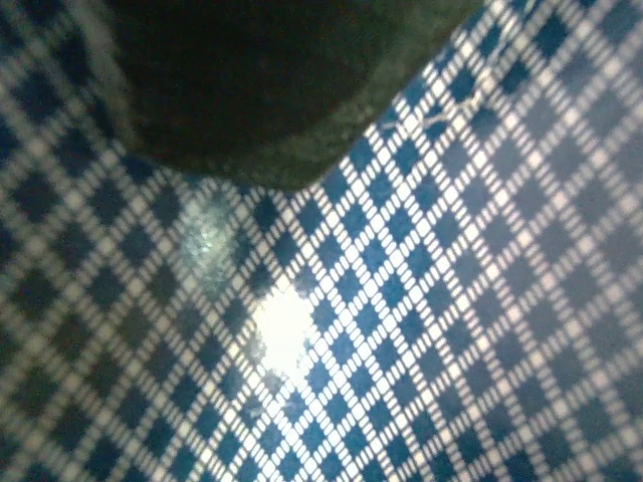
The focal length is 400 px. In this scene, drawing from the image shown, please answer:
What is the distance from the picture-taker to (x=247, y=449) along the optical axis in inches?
1.55

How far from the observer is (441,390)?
0.112 feet

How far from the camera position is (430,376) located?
34 millimetres

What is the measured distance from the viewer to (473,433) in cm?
3.4

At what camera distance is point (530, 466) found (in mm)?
31

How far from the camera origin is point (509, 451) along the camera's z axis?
0.032m

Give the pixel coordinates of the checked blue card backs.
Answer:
(402, 301)

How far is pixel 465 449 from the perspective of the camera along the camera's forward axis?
0.034 metres
